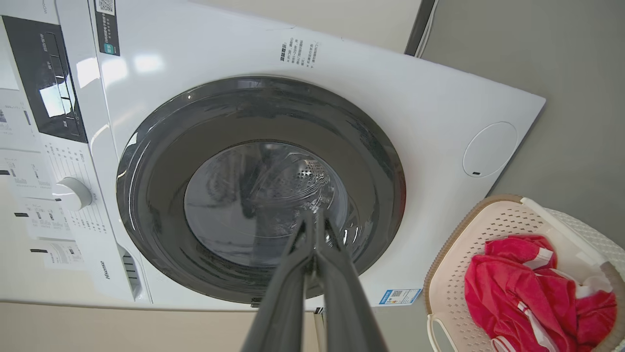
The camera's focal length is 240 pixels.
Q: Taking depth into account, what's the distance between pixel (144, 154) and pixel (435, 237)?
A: Estimated: 570 millimeters.
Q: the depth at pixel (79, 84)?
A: About 312 millimeters from the camera.
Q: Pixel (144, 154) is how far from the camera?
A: About 331 millimeters.
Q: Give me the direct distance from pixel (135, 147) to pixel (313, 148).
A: Roughly 252 millimeters.
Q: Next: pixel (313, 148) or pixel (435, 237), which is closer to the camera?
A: Going with pixel (313, 148).
